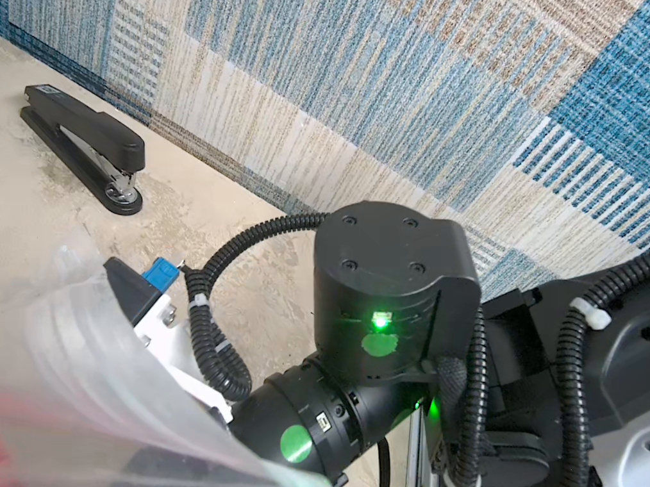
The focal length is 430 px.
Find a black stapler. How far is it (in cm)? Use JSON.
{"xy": [91, 141], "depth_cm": 41.1}
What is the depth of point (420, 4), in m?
0.437
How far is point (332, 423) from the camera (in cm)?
20.6
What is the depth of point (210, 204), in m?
0.494
